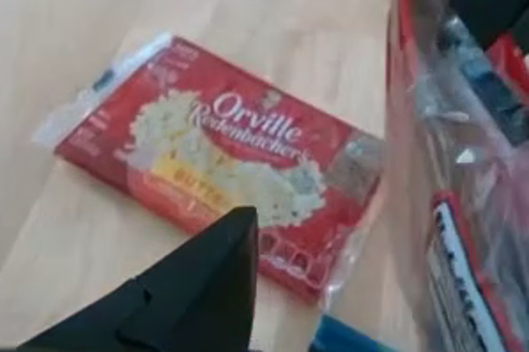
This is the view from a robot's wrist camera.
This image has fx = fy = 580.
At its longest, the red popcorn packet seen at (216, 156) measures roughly 0.172 m.
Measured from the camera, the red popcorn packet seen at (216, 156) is 0.309 m away.
